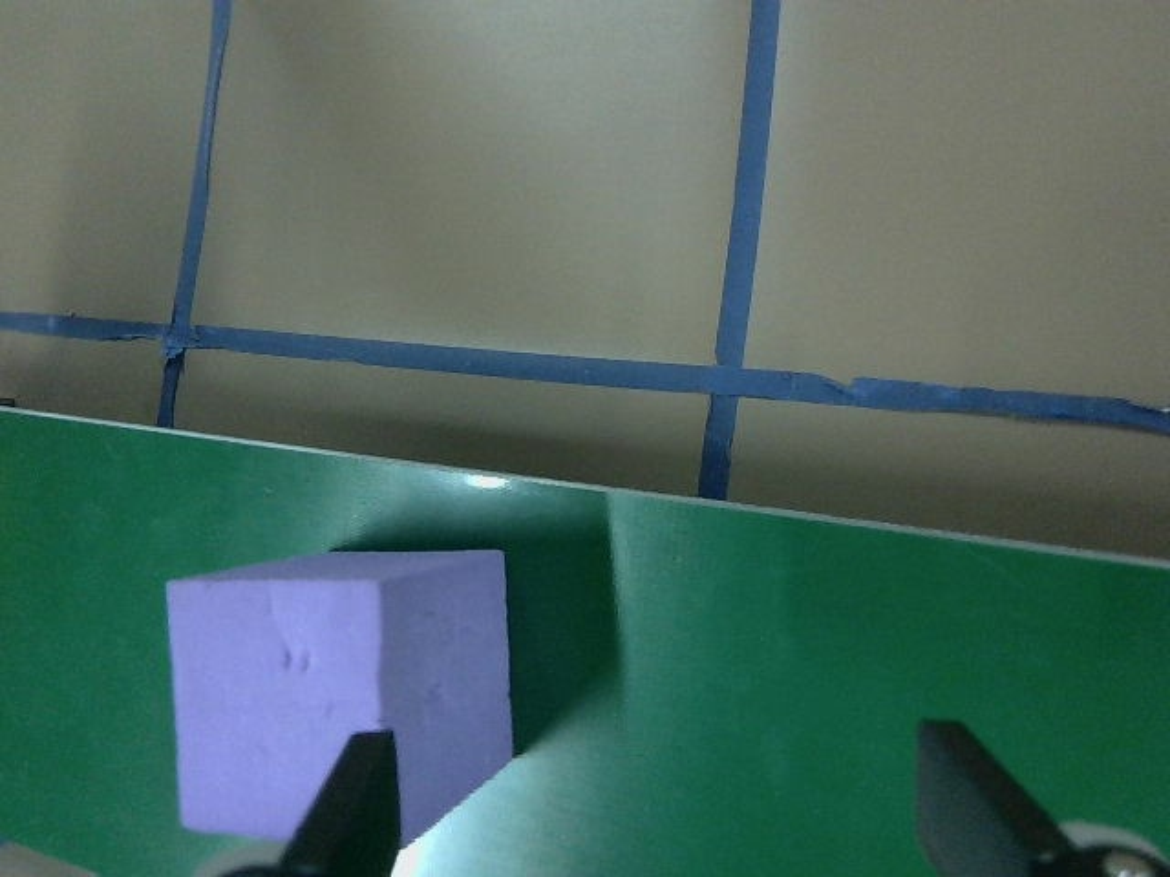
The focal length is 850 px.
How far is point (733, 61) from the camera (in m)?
0.284
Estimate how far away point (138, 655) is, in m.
0.268
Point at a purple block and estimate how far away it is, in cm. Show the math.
Pixel: (298, 653)
Edges: (176, 706), (506, 693)
Apparent size = sqrt((506 - 176)^2 + (706 - 693)^2) = 330 px
Physical size: about 8.1 cm
Depth = focal length * physical size / apparent size = 850 * 8.1 / 330 = 20.9 cm
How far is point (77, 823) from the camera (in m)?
0.274
